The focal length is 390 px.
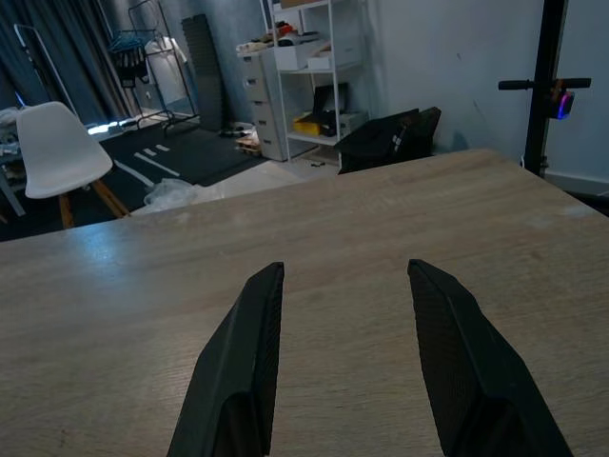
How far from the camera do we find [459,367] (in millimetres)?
75

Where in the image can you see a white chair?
(59, 152)

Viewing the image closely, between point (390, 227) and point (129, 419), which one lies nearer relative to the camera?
point (129, 419)

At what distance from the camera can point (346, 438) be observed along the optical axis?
0.216m

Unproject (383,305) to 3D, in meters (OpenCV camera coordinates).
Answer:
(0.062, 0.061, 0.307)

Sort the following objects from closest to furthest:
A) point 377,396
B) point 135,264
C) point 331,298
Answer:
point 377,396 < point 331,298 < point 135,264

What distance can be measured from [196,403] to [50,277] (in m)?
0.456

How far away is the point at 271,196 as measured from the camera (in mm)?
526

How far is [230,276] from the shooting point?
14.90 inches

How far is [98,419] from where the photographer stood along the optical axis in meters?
0.257

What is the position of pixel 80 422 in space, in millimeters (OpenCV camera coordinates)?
(-146, 127, 258)

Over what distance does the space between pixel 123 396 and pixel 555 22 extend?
146.6cm

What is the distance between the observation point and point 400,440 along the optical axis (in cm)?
21.0

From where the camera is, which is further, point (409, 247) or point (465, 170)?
point (465, 170)

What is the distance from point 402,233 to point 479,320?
12.80 inches

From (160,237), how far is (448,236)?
1.082ft

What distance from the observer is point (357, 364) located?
26.0 centimetres

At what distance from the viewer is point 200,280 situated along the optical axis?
15.04 inches
